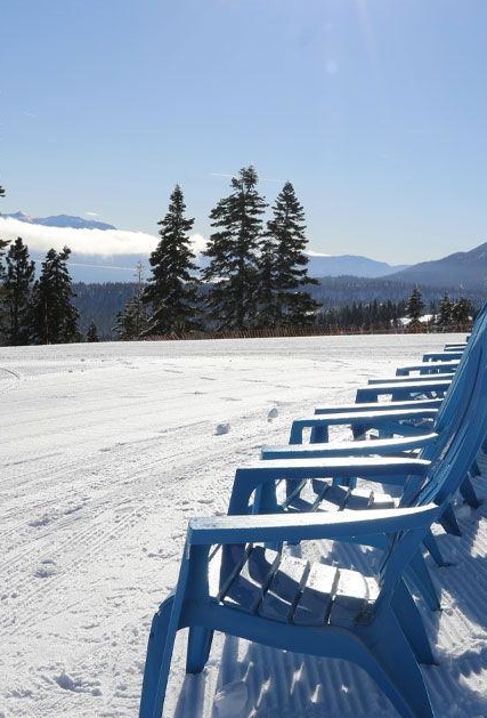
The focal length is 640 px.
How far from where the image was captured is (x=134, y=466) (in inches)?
197

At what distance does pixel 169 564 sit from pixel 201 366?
8.92 meters

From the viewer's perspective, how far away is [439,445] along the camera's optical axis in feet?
8.50

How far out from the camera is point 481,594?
279cm

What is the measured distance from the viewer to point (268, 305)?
1642 inches

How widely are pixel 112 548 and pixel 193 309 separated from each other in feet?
125

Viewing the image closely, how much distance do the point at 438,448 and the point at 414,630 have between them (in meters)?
0.71

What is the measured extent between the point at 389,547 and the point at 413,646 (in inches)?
17.8

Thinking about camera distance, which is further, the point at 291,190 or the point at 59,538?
the point at 291,190

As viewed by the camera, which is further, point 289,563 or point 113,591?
point 113,591

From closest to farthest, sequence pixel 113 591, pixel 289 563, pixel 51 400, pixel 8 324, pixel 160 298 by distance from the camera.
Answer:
pixel 289 563
pixel 113 591
pixel 51 400
pixel 160 298
pixel 8 324

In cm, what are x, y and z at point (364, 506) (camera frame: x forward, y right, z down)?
(287, 54, 66)

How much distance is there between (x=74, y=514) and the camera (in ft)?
13.0

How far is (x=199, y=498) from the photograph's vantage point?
4.20m

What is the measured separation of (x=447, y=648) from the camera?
2366mm

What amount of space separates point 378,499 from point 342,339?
16.6 metres

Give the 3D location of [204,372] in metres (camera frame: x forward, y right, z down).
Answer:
(11.14, -0.67, 0.24)

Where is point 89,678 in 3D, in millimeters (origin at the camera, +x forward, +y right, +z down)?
(2281, -538, 1116)

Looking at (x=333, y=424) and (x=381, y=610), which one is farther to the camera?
(x=333, y=424)

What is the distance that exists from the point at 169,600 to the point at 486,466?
3.46 metres

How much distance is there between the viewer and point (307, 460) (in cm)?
221

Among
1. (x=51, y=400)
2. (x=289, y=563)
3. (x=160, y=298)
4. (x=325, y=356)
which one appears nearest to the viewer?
(x=289, y=563)

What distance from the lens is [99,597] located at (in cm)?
289
